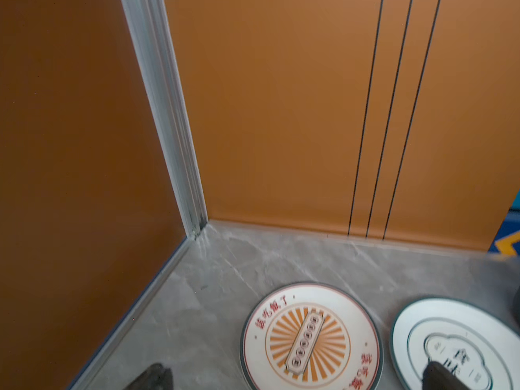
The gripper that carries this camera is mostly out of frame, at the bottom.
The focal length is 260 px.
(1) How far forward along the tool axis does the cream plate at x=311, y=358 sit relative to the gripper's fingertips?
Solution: 16.7 centimetres
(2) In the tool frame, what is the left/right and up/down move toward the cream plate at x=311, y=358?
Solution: right 2.3 centimetres, down 20.0 centimetres
